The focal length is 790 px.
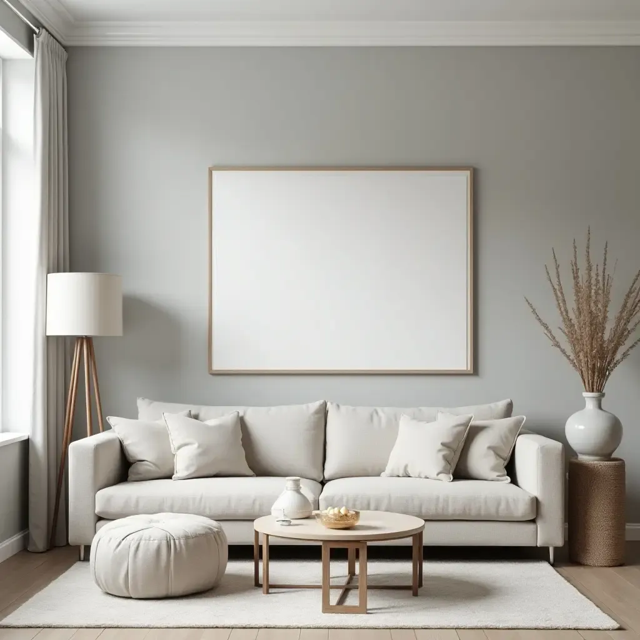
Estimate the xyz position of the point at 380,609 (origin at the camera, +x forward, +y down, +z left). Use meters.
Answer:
(3.42, 1.25, -0.26)

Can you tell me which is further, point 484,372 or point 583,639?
point 484,372

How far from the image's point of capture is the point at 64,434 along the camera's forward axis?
477 centimetres

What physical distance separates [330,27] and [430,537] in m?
3.20

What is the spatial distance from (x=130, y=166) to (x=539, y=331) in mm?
2857

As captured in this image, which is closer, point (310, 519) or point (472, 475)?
point (310, 519)

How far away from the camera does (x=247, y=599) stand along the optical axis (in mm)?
3531

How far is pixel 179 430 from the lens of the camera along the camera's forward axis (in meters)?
4.49

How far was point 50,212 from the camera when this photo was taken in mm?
4805

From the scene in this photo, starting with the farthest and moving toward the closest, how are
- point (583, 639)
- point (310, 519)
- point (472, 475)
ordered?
1. point (472, 475)
2. point (310, 519)
3. point (583, 639)

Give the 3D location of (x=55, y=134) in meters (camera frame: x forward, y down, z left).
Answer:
(4.90, -1.15, 1.64)

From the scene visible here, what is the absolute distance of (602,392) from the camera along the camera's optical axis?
454cm

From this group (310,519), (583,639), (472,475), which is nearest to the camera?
(583,639)

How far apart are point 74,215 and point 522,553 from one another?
3472mm

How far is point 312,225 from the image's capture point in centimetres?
511

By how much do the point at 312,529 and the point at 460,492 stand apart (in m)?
1.02

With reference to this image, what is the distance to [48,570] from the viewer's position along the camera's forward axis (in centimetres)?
416

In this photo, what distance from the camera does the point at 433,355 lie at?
507 cm

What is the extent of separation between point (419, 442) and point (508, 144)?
6.72ft

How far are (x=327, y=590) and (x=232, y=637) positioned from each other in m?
0.48

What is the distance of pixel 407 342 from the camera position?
5.08 metres

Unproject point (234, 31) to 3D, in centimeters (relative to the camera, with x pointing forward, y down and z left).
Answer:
(509, -186, 55)
